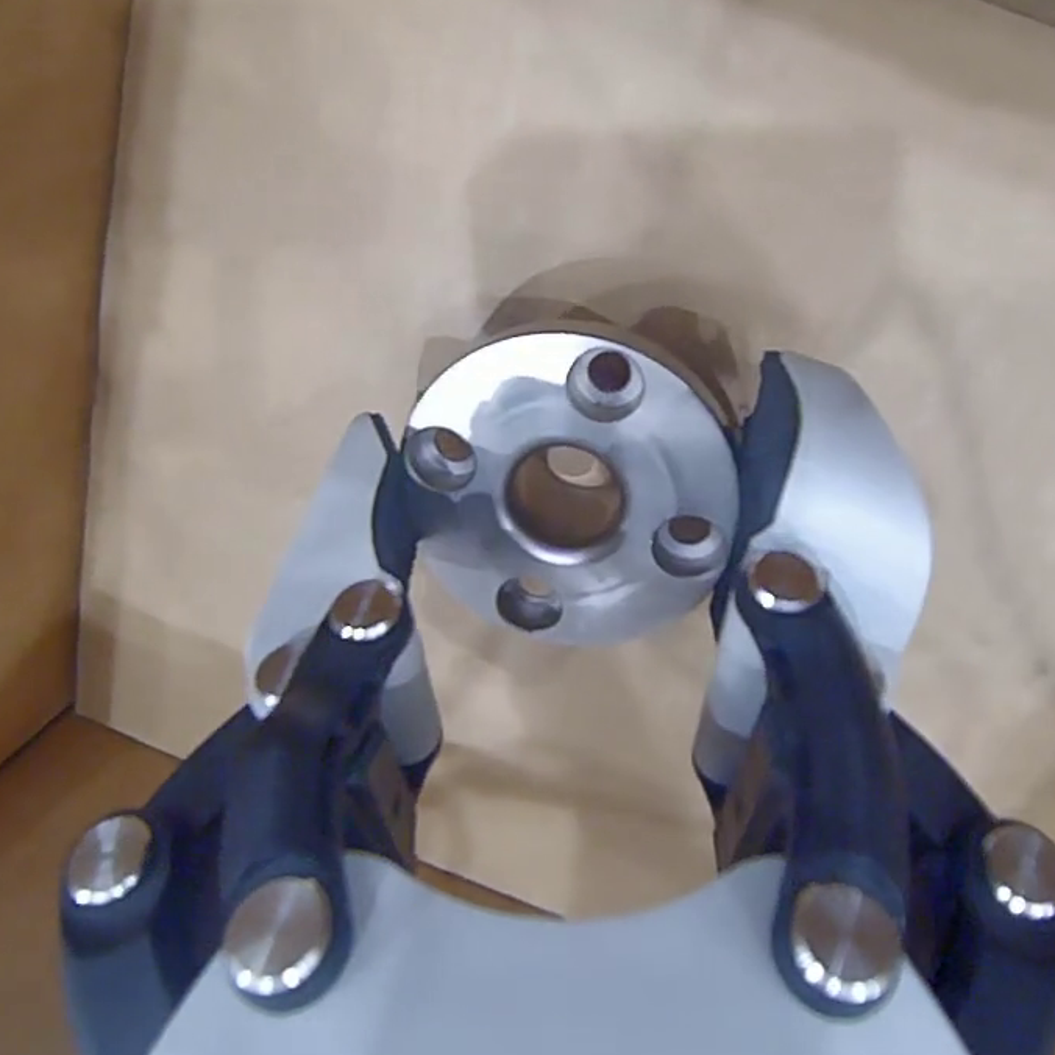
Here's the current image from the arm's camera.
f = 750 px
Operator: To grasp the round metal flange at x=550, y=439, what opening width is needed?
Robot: 47 mm
